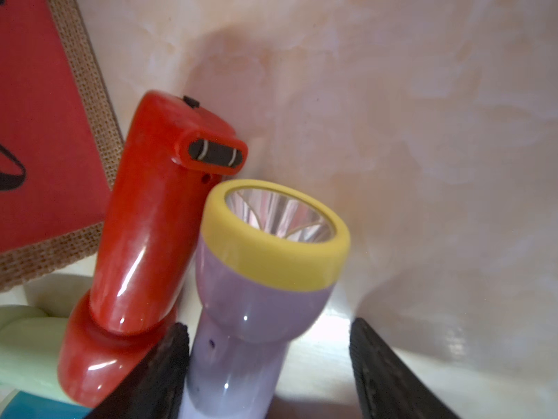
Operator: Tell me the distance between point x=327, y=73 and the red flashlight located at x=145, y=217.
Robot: 7.9 cm
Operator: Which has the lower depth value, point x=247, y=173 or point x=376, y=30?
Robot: point x=376, y=30
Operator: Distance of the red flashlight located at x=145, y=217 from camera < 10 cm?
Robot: yes
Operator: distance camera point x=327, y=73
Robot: 8.2 cm
